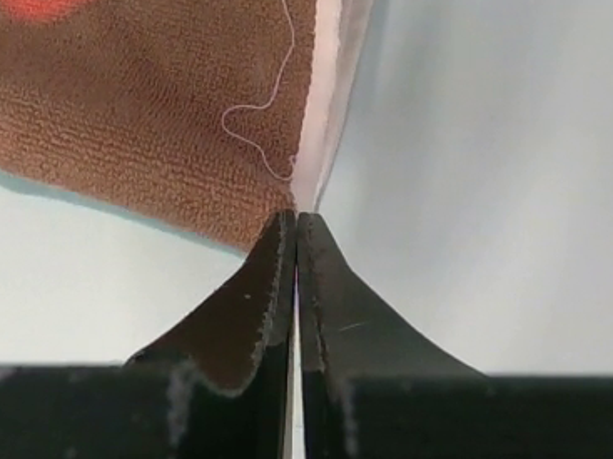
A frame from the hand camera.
> If you stretched a string from the spot at (568, 292) straight to the spot at (428, 314), how long would it be? Reply in plain English.
The estimated distance from the spot at (428, 314) to the spot at (568, 292) is 1.8 inches.
> Which one is deeper in the image, the spot at (216, 10) or the spot at (428, 314)? Reply in plain English.
Between the spot at (428, 314) and the spot at (216, 10), the object deeper in the scene is the spot at (428, 314).
> How far into the scene is the spot at (12, 49), counting from the camera? Reply in plain English.
The z-distance from the camera to the spot at (12, 49) is 8.1 inches.
> Measure the straight-line distance from the spot at (413, 47) to the spot at (12, 49). Reply in plain English.
A string stretched from the spot at (413, 47) to the spot at (12, 49) would measure 4.9 inches.
> Please compare the spot at (568, 292) and the spot at (400, 416) and say which is nearer to the camera. Reply in plain English.
For the spot at (568, 292) versus the spot at (400, 416), closer to the camera is the spot at (400, 416).
